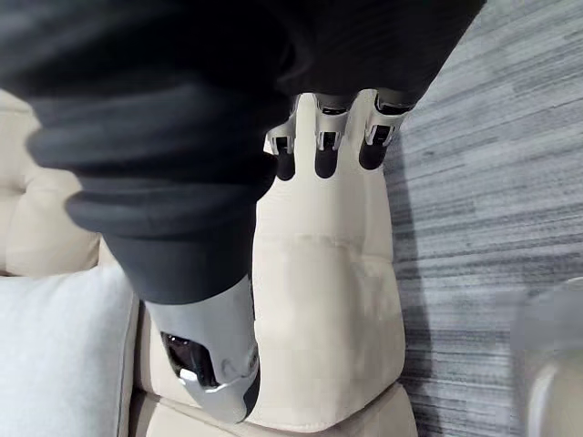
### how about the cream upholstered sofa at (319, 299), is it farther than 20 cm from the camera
Yes

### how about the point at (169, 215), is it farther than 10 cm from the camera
No

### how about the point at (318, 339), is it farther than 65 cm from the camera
No

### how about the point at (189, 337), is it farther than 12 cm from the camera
No

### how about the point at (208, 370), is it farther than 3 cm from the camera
Yes

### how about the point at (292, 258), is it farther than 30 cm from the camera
Yes

